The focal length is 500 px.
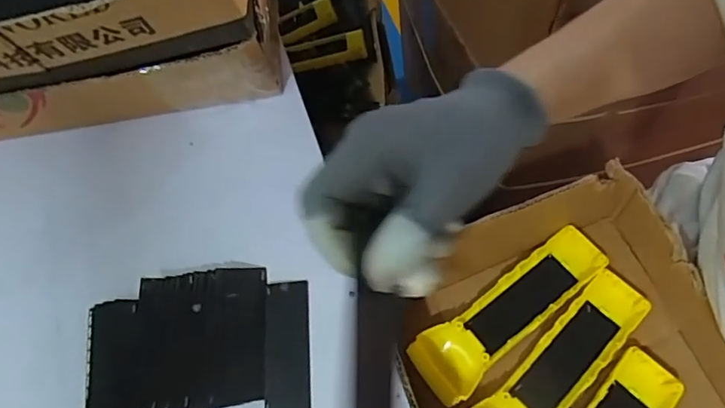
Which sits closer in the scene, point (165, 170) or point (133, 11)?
point (133, 11)

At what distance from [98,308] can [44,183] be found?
0.138m

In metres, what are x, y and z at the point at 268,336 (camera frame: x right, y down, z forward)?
(-0.065, 0.093, 0.369)

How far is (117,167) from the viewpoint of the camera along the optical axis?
453mm

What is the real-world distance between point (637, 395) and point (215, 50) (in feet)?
1.307

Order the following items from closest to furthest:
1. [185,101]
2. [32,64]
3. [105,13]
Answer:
[105,13] → [32,64] → [185,101]

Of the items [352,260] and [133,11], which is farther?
[133,11]

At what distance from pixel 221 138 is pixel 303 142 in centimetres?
7.3

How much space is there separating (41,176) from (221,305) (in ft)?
0.708

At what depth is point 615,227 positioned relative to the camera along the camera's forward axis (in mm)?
404

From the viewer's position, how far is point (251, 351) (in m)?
0.365

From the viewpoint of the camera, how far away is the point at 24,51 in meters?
0.357

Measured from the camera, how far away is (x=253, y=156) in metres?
0.449

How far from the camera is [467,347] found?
0.371 meters

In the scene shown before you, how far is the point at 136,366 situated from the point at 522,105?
303 mm

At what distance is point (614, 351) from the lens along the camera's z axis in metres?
0.346

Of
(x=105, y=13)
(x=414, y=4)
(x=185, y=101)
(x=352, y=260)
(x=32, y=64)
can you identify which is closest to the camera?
(x=352, y=260)

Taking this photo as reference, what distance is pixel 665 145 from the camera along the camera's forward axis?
711mm

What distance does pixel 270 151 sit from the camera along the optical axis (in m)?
0.449

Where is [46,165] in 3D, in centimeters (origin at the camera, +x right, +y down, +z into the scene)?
(-27.0, -3.5, 46.1)

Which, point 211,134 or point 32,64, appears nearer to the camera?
point 32,64

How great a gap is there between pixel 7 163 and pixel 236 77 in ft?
0.724

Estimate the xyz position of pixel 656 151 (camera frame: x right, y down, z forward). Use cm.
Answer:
(44.3, -8.0, 71.7)
